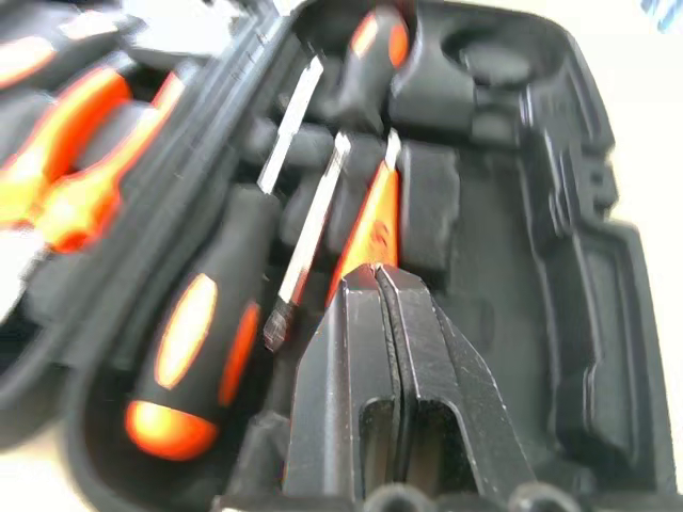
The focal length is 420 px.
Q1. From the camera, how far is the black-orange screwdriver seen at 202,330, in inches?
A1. Approximately 4.4 in

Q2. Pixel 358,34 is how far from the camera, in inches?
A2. Approximately 8.4 in

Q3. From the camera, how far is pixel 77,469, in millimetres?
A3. Approximately 90 mm

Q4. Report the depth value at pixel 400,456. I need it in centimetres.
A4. Approximately 6.0 cm

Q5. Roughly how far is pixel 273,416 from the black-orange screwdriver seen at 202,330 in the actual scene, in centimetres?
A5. Approximately 3.0 cm

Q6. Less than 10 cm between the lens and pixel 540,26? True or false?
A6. False

